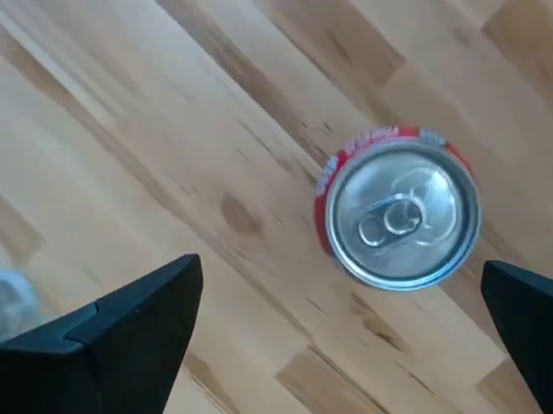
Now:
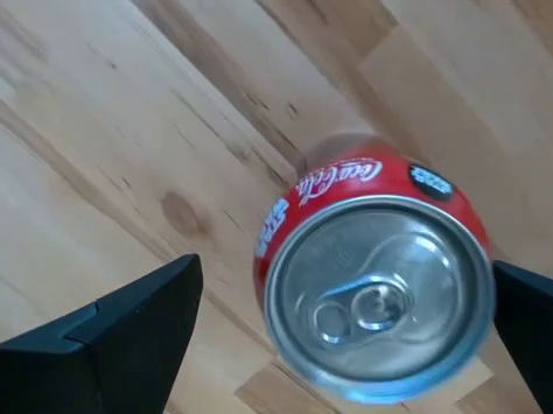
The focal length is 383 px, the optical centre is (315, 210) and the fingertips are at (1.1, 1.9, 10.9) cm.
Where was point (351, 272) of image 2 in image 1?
[383, 194]
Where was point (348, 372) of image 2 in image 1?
[384, 270]
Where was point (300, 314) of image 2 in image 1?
[350, 228]
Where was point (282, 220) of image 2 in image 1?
[335, 169]
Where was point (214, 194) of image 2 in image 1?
[263, 197]
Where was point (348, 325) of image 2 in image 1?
[383, 231]
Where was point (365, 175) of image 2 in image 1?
[388, 133]
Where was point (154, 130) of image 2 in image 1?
[219, 147]
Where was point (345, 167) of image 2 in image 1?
[375, 132]
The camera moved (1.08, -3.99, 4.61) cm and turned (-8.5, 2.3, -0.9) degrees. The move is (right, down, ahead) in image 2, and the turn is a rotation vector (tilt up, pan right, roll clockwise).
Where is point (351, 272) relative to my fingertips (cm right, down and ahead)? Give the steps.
Match in image 1: (383, 194)
Lens distortion: small
Corrected for the turn = (383, 194) rotated by (8.5, -2.3, 0.9) degrees = (369, 138)
Parallax in y = 138 - 272 = -134 px
Pixels from centre = 138 - 210 = -72 px
Depth = (focal length * move down - pixels from centre * move ahead) / parallax = (383 * (-3.99) - (-72) * 4.61) / (-134) = (-1528.17 - (-331.92)) / (-134) = -1196.25 / (-134) = 8.9 cm
Right of the camera = (x - centre x) * depth / focal length = (351 - 315) * 8.9 / 383 = 0.8 cm
Down from the camera = (y - centre y) * depth / focal length = (272 - 210) * 8.9 / 383 = 1.4 cm
Offset = (right, down, depth) - fingertips = (0.8, 1.4, 8.9) - (1.1, 1.9, 10.9) = (-0.3, -0.5, -2.0) cm
Between the fingers? maybe
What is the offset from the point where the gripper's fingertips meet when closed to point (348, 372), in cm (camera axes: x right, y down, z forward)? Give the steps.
Match in image 1: (384, 270)
Lens distortion: small
Corrected for the turn = (384, 270) rotated by (8.5, -2.3, 0.9) degrees = (367, 213)
Parallax in y = 213 - 372 = -159 px
Pixels from centre = 213 - 210 = 3 px
Depth = (focal length * move down - pixels from centre * move ahead) / parallax = (383 * (-3.99) - 3 * 4.61) / (-159) = (-1528.17 - 13.83) / (-159) = -1542 / (-159) = 9.7 cm
Right of the camera = (x - centre x) * depth / focal length = (348 - 315) * 9.7 / 383 = 0.8 cm
Down from the camera = (y - centre y) * depth / focal length = (372 - 210) * 9.7 / 383 = 4.1 cm
Offset = (right, down, depth) - fingertips = (0.8, 4.1, 9.7) - (1.1, 1.9, 10.9) = (-0.3, 2.2, -1.2) cm
Between the fingers? maybe
